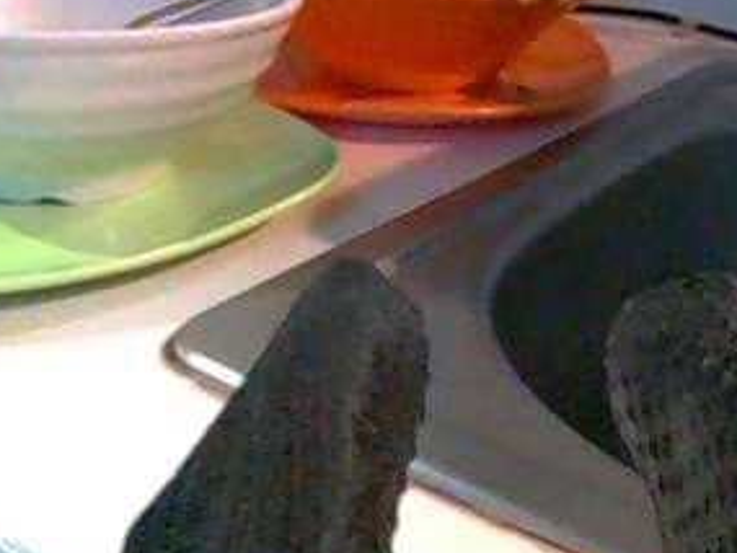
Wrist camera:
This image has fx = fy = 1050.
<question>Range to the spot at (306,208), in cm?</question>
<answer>36 cm.</answer>
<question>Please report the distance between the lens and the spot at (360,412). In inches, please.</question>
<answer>3 in.</answer>
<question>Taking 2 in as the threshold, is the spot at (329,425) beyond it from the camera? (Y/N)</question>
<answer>Y.</answer>
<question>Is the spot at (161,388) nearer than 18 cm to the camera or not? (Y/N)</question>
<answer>N.</answer>
